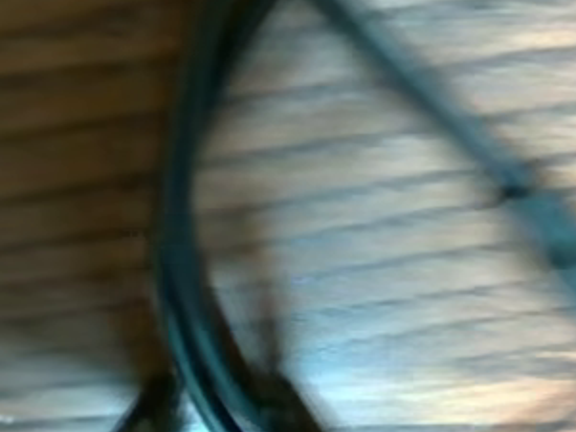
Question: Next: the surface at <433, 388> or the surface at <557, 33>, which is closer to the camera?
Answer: Looks like the surface at <557, 33>.

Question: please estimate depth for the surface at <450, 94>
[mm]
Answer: Close to 81 mm.

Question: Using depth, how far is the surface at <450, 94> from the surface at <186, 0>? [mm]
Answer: They're about 36 mm apart.

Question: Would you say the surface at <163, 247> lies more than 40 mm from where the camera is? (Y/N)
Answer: Y

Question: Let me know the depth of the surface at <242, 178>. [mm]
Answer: Roughly 82 mm from the viewpoint.

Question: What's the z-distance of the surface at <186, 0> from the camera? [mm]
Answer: I'd estimate 70 mm.

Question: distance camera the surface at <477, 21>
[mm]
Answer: About 77 mm from the camera.

